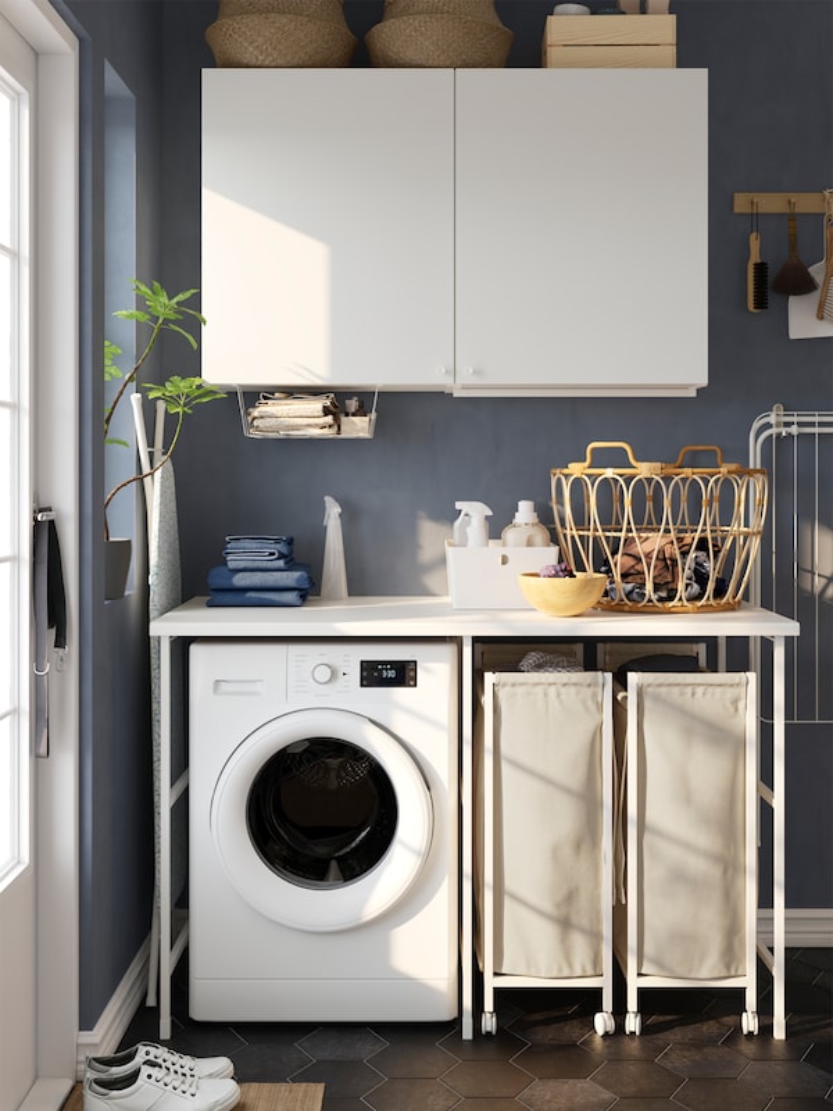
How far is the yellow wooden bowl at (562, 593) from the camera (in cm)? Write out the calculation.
Edges: (519, 588), (606, 587)
Actual size ≈ 20.1 cm
Size in pixels = √((606 − 519)² + (588 − 587)²) = 87 px
Focal length ≈ 1100 px
Depth = focal length × actual size ÷ size in pixels = 1100 × 20.1 ÷ 87 = 254.1 cm
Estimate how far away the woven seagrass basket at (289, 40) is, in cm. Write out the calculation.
Edges: (206, 40), (354, 40)
Actual size ≈ 37.1 cm
Size in pixels = 354 − 206 = 148 px
Depth = focal length × actual size ÷ size in pixels = 1100 × 37.1 ÷ 148 = 275.7 cm
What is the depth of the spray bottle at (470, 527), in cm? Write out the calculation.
Edges: (472, 501), (472, 548)
Actual size ≈ 11.9 cm
Size in pixels = 548 − 501 = 47 px
Depth = focal length × actual size ÷ size in pixels = 1100 × 11.9 ÷ 47 = 278.5 cm
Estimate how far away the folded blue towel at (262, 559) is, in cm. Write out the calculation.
Edges: (224, 560), (293, 560)
Actual size ≈ 17.3 cm
Size in pixels = 293 − 224 = 69 px
Depth = focal length × actual size ÷ size in pixels = 1100 × 17.3 ÷ 69 = 275.8 cm
